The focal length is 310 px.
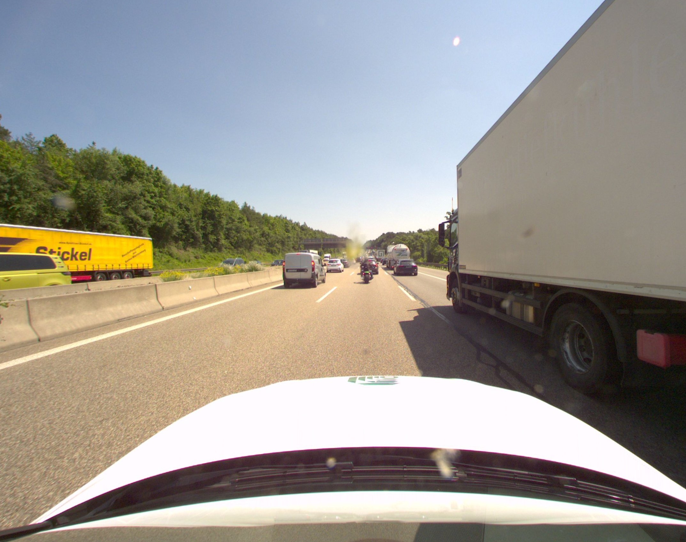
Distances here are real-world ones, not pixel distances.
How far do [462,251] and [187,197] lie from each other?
242 feet

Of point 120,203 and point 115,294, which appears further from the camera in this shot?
point 120,203

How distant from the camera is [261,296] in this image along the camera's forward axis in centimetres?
1329

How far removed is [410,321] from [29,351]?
7.16 metres

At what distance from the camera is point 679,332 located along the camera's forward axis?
241 centimetres

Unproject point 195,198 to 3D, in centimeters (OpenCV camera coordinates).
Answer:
(-3195, -1572, 7034)

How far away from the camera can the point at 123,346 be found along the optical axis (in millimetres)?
6129

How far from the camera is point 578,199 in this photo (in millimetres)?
3126

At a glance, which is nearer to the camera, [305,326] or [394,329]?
[394,329]

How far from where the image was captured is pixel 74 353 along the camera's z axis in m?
5.75

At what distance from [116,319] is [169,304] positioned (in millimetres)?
2115

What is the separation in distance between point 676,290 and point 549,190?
189 cm

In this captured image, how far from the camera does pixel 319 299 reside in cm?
1192

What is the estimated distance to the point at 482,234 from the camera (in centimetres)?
597

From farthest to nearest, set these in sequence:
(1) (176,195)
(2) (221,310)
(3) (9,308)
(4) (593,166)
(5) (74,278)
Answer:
(1) (176,195) > (5) (74,278) > (2) (221,310) > (3) (9,308) > (4) (593,166)

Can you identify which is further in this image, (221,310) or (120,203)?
(120,203)

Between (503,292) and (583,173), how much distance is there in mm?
2646

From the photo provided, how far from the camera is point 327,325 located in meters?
7.22

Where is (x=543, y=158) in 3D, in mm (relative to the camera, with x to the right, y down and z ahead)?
(2614, -1443, 3759)

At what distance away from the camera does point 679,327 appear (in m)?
2.35

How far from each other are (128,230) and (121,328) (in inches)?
1947

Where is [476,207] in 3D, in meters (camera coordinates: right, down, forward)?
(2.88, -1.33, 6.38)

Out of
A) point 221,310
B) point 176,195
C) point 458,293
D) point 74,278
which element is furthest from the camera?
point 176,195
